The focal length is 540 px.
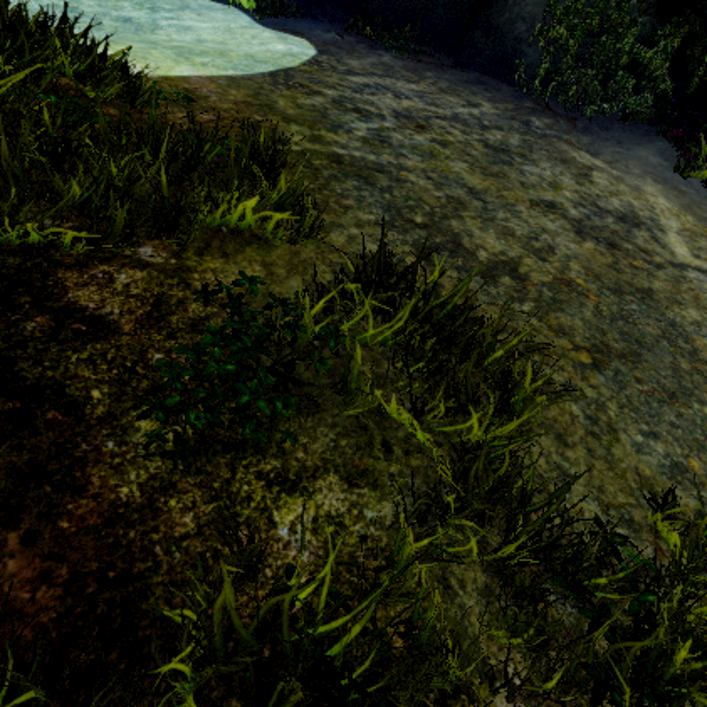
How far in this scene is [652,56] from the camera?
603cm

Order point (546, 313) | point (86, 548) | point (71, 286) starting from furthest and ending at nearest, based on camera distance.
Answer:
point (546, 313) → point (71, 286) → point (86, 548)

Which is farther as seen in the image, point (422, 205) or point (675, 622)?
point (422, 205)

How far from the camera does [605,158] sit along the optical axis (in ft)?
18.6

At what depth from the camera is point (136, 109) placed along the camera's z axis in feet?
11.1

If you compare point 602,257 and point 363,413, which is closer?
point 363,413

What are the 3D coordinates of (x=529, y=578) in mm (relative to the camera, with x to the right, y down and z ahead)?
(539, 672, 1751)

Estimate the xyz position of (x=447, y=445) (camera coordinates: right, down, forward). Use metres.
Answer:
(0.36, 0.34, 2.15)

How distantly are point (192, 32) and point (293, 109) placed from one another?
3.15 meters

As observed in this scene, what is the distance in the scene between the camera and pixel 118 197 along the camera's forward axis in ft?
7.52

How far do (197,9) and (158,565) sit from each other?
795 cm

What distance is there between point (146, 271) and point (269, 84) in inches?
127

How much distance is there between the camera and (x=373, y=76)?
6.02 metres

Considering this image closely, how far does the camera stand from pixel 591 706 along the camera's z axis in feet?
5.07

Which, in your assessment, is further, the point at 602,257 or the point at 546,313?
the point at 602,257

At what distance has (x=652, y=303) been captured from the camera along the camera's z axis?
11.8 feet

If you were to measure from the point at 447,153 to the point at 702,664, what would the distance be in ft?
13.1

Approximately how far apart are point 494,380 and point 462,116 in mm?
4413

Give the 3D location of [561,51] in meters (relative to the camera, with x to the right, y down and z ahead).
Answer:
(2.54, -3.70, 6.11)

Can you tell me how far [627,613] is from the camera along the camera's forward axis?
6.26 ft

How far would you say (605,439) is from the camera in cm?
248

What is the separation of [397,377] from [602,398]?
3.79 feet

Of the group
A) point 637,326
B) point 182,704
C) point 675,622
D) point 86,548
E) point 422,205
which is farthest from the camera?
point 422,205
